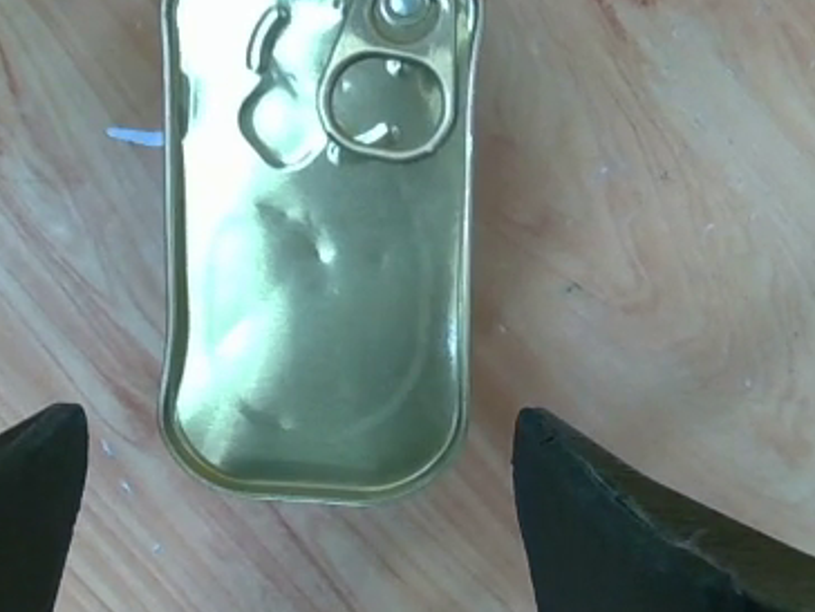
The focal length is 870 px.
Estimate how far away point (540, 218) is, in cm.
19.6
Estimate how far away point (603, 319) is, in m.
0.20
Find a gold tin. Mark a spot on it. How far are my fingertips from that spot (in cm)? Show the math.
Where the fingertips would meet: pixel (296, 429), depth ≈ 14.9 cm
Gold tin: pixel (323, 30), depth ≈ 14.8 cm
Forward = object depth − fingertip depth = 14.8 − 14.9 = -0.1 cm
Right of the fingertips ≈ 0.5 cm
Down from the fingertips ≈ -6.8 cm
Total distance = √(forward² + right² + down²) = √((-0.1)² + 0.5² + (-6.8)²) = 6.8 cm
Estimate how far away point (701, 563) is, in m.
0.08
